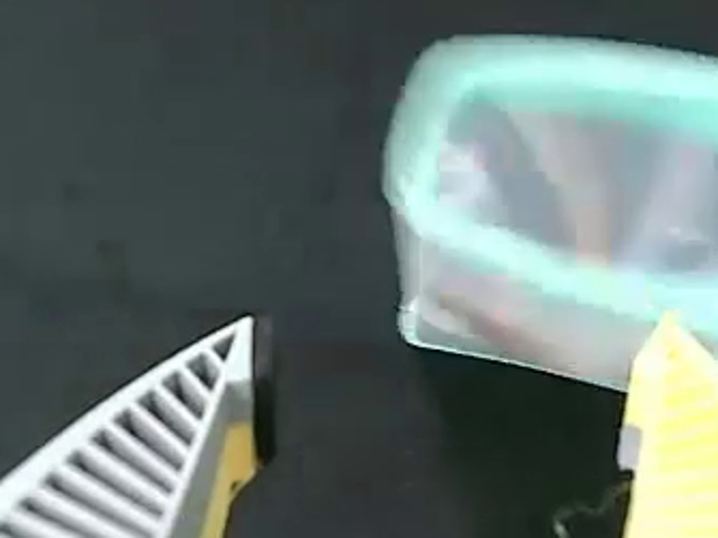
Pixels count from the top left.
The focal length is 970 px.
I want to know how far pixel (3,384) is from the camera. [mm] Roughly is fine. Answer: approximately 337 millimetres
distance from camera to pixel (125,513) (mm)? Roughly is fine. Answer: approximately 95 millimetres
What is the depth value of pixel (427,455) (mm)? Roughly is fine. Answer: approximately 332 millimetres
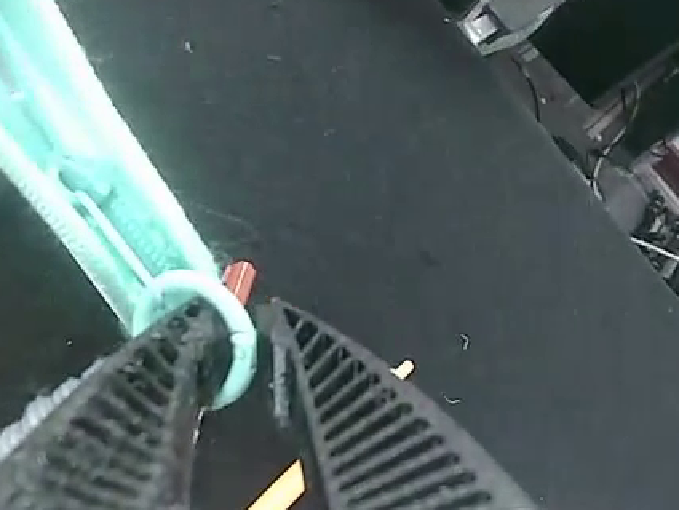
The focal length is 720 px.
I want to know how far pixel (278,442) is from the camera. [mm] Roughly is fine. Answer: approximately 322 millimetres
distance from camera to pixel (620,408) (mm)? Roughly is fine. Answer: approximately 413 millimetres
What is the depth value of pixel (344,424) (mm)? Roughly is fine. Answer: approximately 102 millimetres
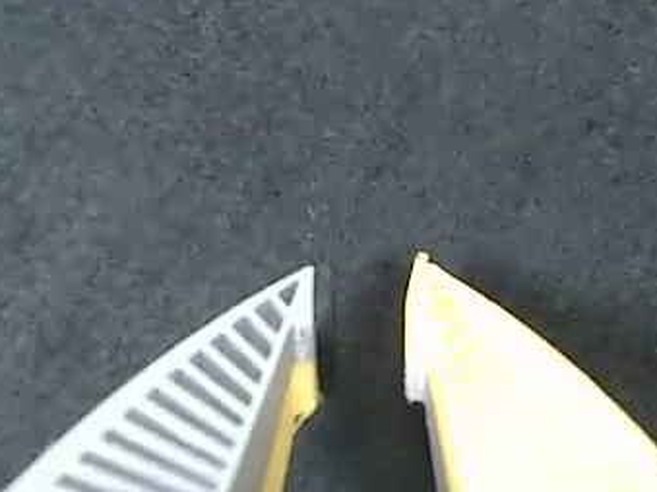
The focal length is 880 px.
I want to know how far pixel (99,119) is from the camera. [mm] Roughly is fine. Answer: approximately 153 millimetres
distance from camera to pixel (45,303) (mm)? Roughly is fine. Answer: approximately 155 millimetres
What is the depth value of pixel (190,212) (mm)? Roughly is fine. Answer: approximately 151 millimetres
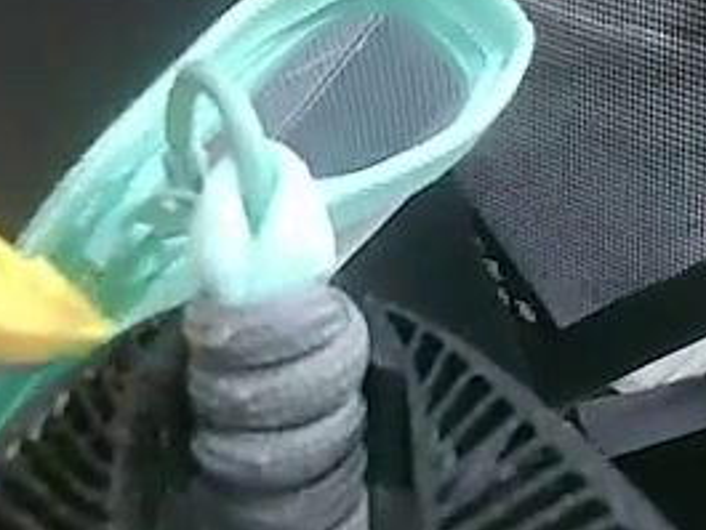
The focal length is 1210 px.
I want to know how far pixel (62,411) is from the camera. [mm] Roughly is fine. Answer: approximately 114 millimetres
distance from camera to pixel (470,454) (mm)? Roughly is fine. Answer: approximately 108 millimetres
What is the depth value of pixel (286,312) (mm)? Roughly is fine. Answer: approximately 123 millimetres
